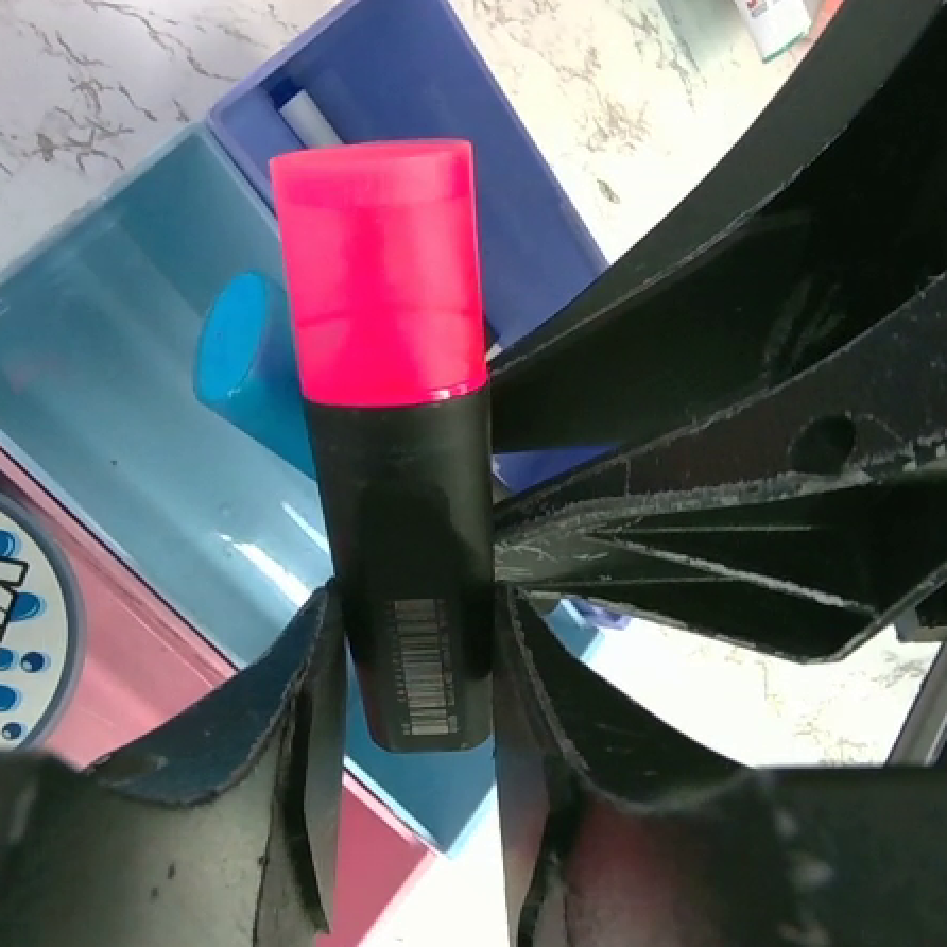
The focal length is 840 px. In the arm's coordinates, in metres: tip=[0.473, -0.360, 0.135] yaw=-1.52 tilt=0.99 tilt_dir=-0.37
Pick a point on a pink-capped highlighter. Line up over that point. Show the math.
Pink-capped highlighter: at (379, 215)
Going straight down, the gripper lands at: (421, 604)
Offset right in the picture ≈ -0.028 m
Offset up in the picture ≈ 0.055 m
Picture right, in the arm's axes = (cos(yaw), sin(yaw)) = (cos(-1.52), sin(-1.52)) = (0.051, -0.999)
Picture up, in the arm's axes = (-sin(yaw), cos(yaw)) = (0.999, 0.051)
Move = offset right × picture right + offset up × picture up = -0.028 × (0.051, -0.999) + 0.055 × (0.999, 0.051) = (0.054, 0.031) m
Goal = tip + move = (0.473, -0.360) + (0.054, 0.031) = (0.527, -0.329) m
Distance to move = √(0.054² + 0.031²) = 0.062 m
Lined up already (within 0.02 m)? 0.062 ≥ 0.02, so no
